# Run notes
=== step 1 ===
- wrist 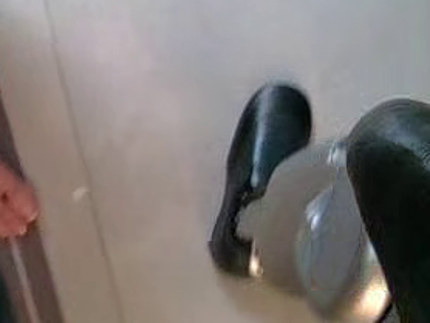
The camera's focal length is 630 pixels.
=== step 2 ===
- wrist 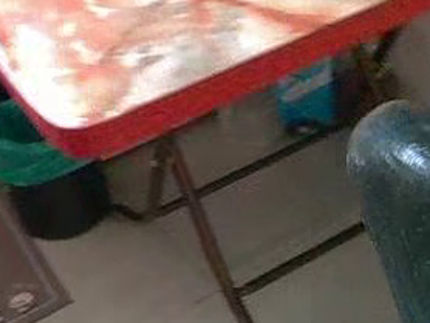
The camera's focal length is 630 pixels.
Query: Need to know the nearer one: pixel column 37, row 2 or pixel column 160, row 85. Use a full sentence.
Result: Depth-wise, of pixel column 37, row 2 and pixel column 160, row 85, the nearer is pixel column 160, row 85.
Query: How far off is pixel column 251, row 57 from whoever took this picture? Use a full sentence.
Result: Relative to the camera, pixel column 251, row 57 sits at a depth of 31.7 centimetres.
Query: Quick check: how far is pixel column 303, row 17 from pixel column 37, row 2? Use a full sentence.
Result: distance from pixel column 303, row 17 to pixel column 37, row 2 is roughly 20.2 centimetres
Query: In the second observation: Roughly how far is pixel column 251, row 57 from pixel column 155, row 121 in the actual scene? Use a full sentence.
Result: A string stretched from pixel column 251, row 57 to pixel column 155, row 121 would measure 5.9 centimetres.
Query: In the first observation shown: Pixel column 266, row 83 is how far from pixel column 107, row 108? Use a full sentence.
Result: The distance from pixel column 107, row 108 to pixel column 266, row 83 is 16.0 centimetres.
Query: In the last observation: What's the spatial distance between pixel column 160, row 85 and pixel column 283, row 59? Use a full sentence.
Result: Pixel column 283, row 59 lies at a distance from pixel column 160, row 85 of about 6.7 centimetres.
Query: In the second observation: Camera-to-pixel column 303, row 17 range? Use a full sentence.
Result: The camera's distance to pixel column 303, row 17 comes out to 34.5 centimetres.
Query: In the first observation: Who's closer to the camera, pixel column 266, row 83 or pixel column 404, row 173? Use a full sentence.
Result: Looking at pixel column 266, row 83 and pixel column 404, row 173, the camera sits closer to pixel column 404, row 173.
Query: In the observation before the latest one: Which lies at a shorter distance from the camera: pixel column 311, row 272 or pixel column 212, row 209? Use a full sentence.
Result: Of pixel column 212, row 209 and pixel column 311, row 272, the one nearer the lens is pixel column 311, row 272.
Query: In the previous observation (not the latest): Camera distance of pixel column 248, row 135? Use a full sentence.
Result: In camera coordinates, pixel column 248, row 135 has a depth of 63.1 centimetres.
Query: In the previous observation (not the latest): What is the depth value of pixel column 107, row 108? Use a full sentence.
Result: Pixel column 107, row 108 lies at roughly 62.4 centimetres from the camera.
